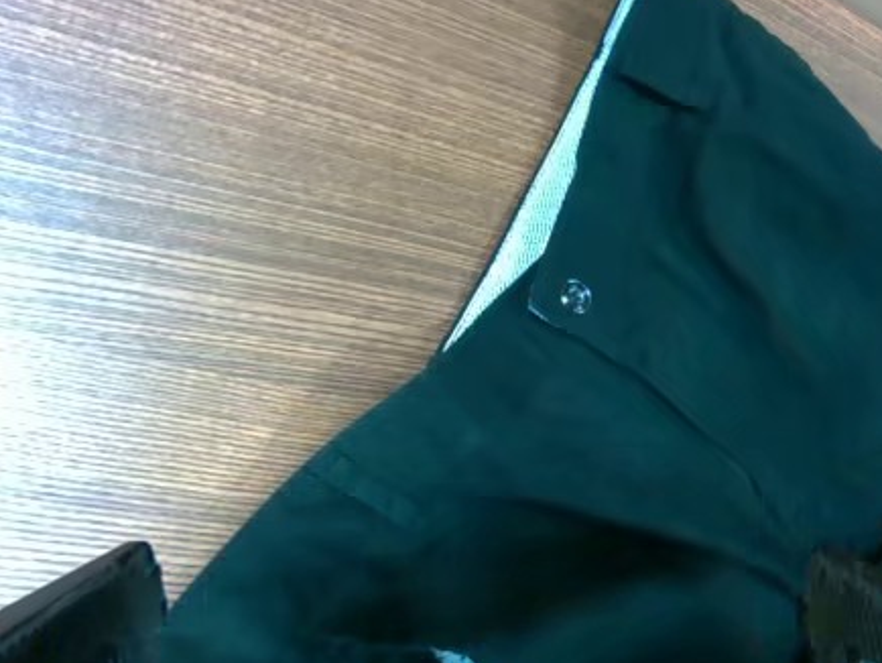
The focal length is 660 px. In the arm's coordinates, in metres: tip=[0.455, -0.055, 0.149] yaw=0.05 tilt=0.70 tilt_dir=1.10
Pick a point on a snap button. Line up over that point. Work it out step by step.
Snap button: pixel (578, 297)
Going straight down, the gripper lands at: (320, 489)
Error right in the picture: about 0.106 m
Error up in the picture: about 0.078 m
Picture right, in the arm's axes = (cos(yaw), sin(yaw)) = (cos(0.05), sin(0.05)) = (0.999, 0.050)
Picture up, in the arm's axes = (-sin(yaw), cos(yaw)) = (-0.050, 0.999)
Move = error right * picture right + error up * picture up = 0.106 * (0.999, 0.050) + 0.078 * (-0.050, 0.999) = (0.102, 0.083) m
Goal = tip + move = (0.455, -0.055) + (0.102, 0.083) = (0.557, 0.028) m
Distance to move = sqrt(0.102^2 + 0.083^2) = 0.132 m
Already lined up (within 0.02 m)? 0.132 >= 0.02, so no
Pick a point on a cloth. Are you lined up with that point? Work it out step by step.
Cloth: pixel (773, 375)
Going straight down, the gripper lands at: (320, 489)
Error right in the picture: about 0.215 m
Error up in the picture: about 0.048 m
Picture right, in the arm's axes = (cos(yaw), sin(yaw)) = (cos(0.05), sin(0.05)) = (0.999, 0.050)
Picture up, in the arm's axes = (-sin(yaw), cos(yaw)) = (-0.050, 0.999)
Move = error right * picture right + error up * picture up = 0.215 * (0.999, 0.050) + 0.048 * (-0.050, 0.999) = (0.212, 0.059) m
Goal = tip + move = (0.455, -0.055) + (0.212, 0.059) = (0.667, 0.004) m
Distance to move = sqrt(0.212^2 + 0.059^2) = 0.220 m
Lined up (within 0.02 m)? 0.220 >= 0.02, so no
